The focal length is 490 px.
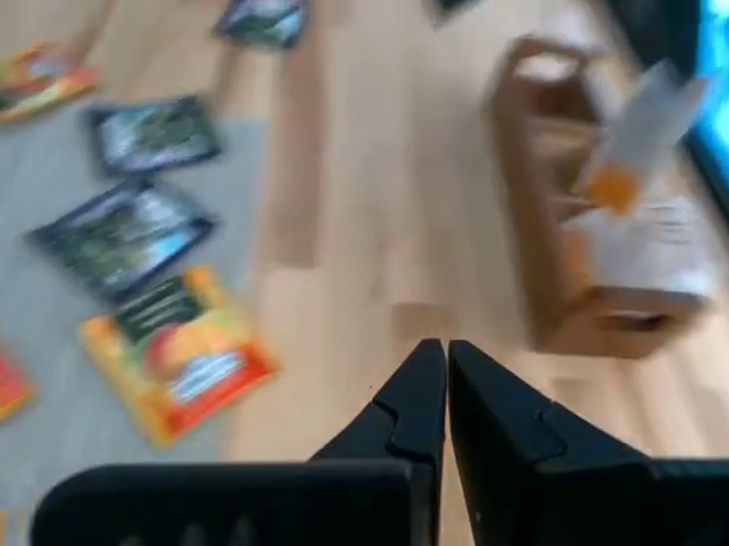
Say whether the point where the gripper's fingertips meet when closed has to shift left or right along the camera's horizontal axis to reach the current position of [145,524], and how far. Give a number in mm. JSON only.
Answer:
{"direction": "left", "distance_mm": 36}

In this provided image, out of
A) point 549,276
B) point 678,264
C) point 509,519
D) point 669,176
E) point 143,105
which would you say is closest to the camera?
point 509,519

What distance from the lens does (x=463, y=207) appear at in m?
0.35

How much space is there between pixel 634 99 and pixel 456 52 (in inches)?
11.08

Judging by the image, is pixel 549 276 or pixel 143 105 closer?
pixel 549 276

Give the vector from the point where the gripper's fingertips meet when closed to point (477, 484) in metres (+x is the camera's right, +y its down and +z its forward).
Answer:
(-0.001, 0.016, -0.029)

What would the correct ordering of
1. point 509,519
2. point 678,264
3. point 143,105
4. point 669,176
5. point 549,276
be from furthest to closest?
point 669,176 → point 143,105 → point 549,276 → point 678,264 → point 509,519

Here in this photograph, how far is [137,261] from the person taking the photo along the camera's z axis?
0.28 metres

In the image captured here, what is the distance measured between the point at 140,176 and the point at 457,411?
288 mm

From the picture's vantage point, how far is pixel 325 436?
24.1cm

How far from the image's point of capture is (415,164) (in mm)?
365

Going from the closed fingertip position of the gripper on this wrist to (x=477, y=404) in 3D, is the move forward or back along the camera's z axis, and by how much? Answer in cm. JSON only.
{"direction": "back", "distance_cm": 3.2}

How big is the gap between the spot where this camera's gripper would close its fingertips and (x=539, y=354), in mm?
198

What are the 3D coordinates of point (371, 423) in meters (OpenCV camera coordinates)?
(0.001, 0.020, 0.067)

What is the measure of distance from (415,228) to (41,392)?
0.22m

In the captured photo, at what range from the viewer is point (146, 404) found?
0.773 feet

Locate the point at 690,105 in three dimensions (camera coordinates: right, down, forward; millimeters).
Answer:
(144, -74, 205)

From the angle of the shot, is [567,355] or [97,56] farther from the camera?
[97,56]

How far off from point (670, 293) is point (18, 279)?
336 millimetres

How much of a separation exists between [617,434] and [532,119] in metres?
0.22

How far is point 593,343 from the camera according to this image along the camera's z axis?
27.8 centimetres

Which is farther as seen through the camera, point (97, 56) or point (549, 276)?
point (97, 56)

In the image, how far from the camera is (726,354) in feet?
1.00

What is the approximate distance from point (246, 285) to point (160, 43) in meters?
0.24

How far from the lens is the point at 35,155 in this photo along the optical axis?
1.029ft

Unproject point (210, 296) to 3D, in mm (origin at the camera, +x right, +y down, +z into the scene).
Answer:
(-82, 13, 271)

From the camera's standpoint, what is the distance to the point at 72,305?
261 mm
